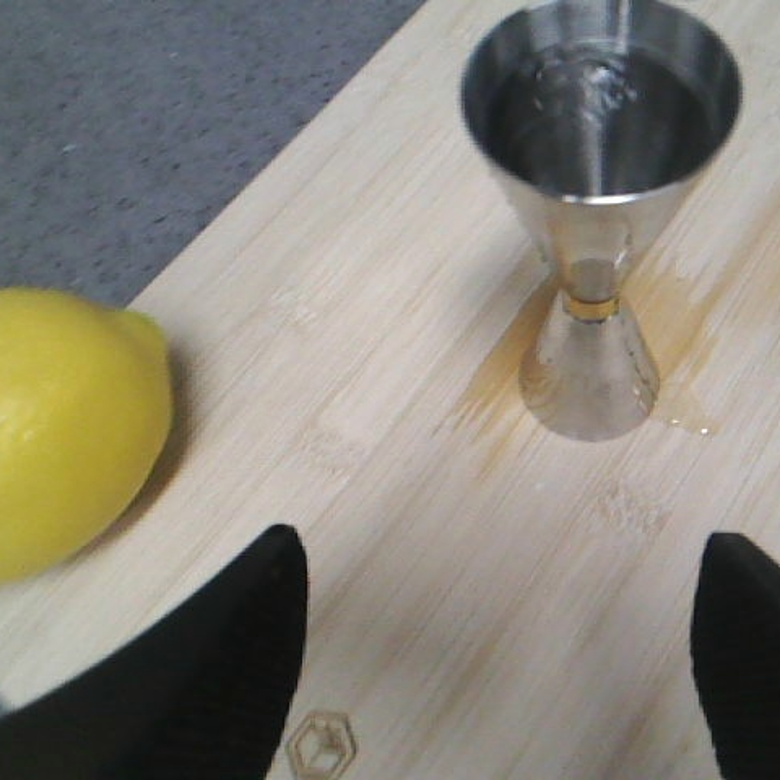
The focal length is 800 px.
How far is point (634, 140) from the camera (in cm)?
14.9
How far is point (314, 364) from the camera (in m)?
0.243
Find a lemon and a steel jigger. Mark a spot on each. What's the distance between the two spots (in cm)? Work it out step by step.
Lemon: at (77, 369), depth ~ 18.7 cm
Steel jigger: at (600, 104), depth ~ 14.9 cm
Difference in the image plane ~ 12.7 cm
Depth difference = 18.7 - 14.9 = 3.8 cm
Straight-line distance = sqrt(difference in the image plane**2 + depth difference**2) = sqrt(12.7**2 + 3.8**2) = 13.3 cm
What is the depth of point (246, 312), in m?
0.253
